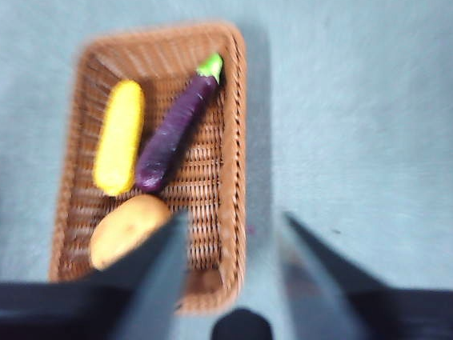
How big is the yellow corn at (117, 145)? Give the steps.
Physical size ≈ 13.1 cm
Opposite edges: (110, 195), (127, 80)
Apparent size = √((127 − 110)² + (195 − 80)²) = 116 px
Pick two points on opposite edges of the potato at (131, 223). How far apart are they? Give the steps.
Physical size ≈ 8.3 cm
Opposite edges: (90, 253), (163, 201)
Apparent size = √((163 − 90)² + (253 − 201)²) = 90 px
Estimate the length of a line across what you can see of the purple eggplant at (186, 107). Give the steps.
Physical size ≈ 16.8 cm
Opposite edges: (142, 190), (216, 53)
Apparent size = √((216 − 142)² + (190 − 53)²) = 156 px
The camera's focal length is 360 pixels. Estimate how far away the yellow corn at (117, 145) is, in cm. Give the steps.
Distance = focal length × physical size ÷ apparent size = 360 × 13.1 ÷ 116 = 40.7 cm
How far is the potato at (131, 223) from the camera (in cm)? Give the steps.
Distance = focal length × physical size ÷ apparent size = 360 × 8.3 ÷ 90 = 33.2 cm
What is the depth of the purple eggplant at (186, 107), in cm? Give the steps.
Distance = focal length × physical size ÷ apparent size = 360 × 16.8 ÷ 156 = 38.8 cm
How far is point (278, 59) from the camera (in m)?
0.430
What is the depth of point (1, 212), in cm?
43.8
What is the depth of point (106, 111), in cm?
42.1
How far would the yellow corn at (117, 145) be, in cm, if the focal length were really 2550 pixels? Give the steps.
Distance = focal length × physical size ÷ apparent size = 2550 × 13.1 ÷ 116 = 288.0 cm
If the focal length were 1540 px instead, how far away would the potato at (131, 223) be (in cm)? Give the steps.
Distance = focal length × physical size ÷ apparent size = 1540 × 8.3 ÷ 90 = 142.0 cm
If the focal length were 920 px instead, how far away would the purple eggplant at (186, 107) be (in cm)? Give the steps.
Distance = focal length × physical size ÷ apparent size = 920 × 16.8 ÷ 156 = 99.1 cm
